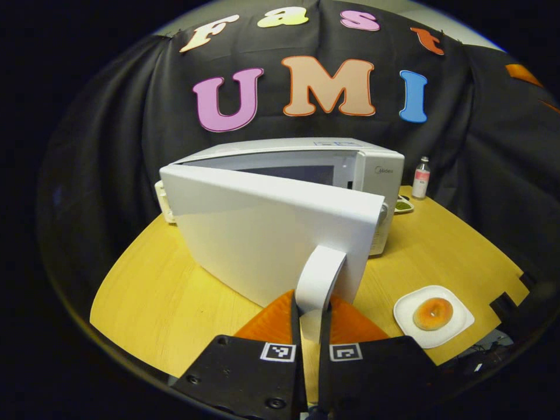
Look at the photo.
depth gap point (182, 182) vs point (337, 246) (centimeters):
9.7
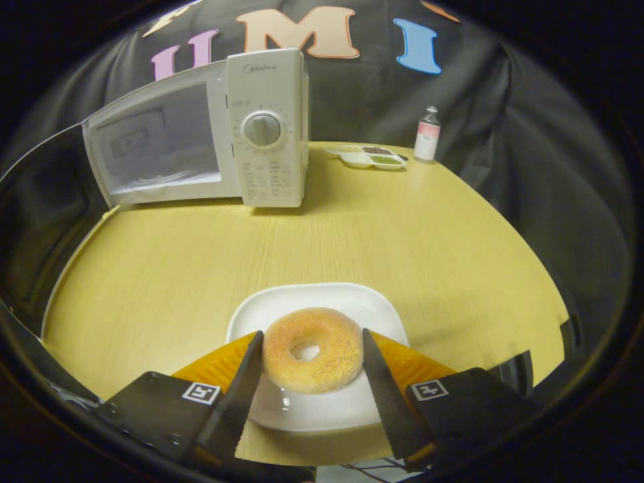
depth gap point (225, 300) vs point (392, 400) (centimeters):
12.6
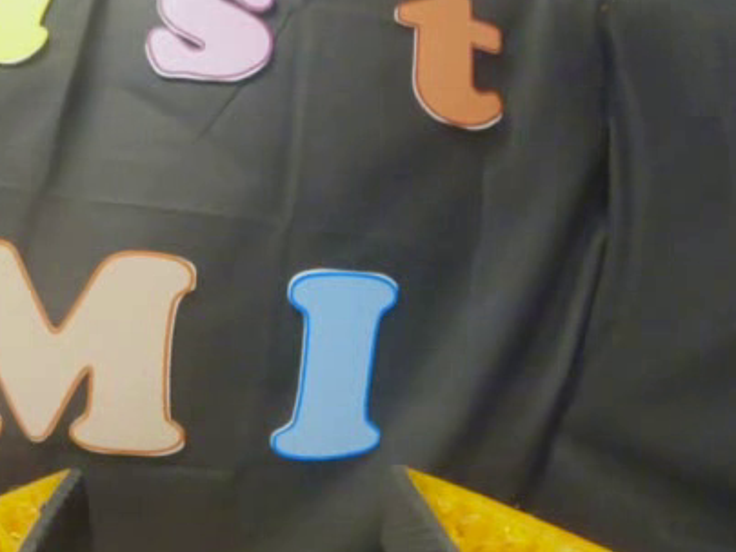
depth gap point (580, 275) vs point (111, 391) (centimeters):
26.5
